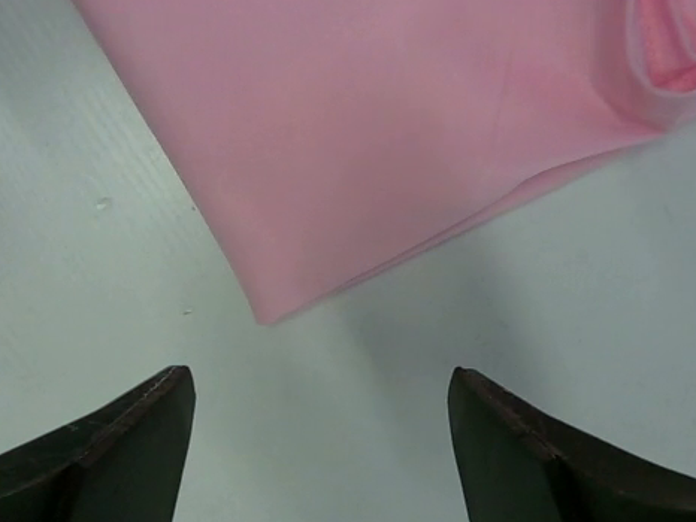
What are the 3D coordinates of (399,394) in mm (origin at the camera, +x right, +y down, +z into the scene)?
(21, 56, 244)

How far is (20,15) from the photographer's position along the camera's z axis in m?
0.209

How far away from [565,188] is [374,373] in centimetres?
10.2

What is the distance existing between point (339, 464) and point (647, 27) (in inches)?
7.92

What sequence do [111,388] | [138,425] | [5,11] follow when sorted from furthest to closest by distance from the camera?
[111,388] > [5,11] > [138,425]

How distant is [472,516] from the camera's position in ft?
0.411

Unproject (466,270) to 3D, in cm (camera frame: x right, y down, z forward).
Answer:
(4.6, 0.4, 23.0)

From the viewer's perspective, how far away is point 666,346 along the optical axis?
23.6 cm

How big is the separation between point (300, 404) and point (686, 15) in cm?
19.7

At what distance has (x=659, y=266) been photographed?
22.8cm

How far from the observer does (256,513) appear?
0.260 meters

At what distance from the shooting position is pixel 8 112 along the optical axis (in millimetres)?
217

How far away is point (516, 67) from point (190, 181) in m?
0.123

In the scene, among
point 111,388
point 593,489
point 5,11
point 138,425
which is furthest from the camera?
point 111,388

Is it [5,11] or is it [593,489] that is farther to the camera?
[5,11]

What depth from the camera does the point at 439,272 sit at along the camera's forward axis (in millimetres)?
230

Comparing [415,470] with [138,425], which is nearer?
[138,425]

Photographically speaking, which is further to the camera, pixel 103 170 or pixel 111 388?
pixel 111 388

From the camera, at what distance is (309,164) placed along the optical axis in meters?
0.220

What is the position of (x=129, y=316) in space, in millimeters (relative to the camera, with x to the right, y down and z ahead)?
(-90, 23, 237)

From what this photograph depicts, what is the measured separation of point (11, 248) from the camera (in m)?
0.231

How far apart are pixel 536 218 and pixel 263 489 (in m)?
0.164

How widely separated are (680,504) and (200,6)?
20.3 centimetres
